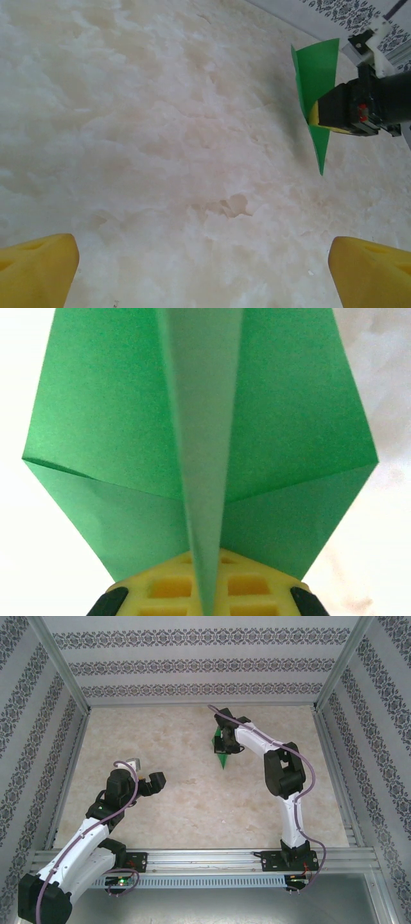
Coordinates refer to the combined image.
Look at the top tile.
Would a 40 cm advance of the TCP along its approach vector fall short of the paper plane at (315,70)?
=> No.
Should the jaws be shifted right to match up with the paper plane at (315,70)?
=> Yes.
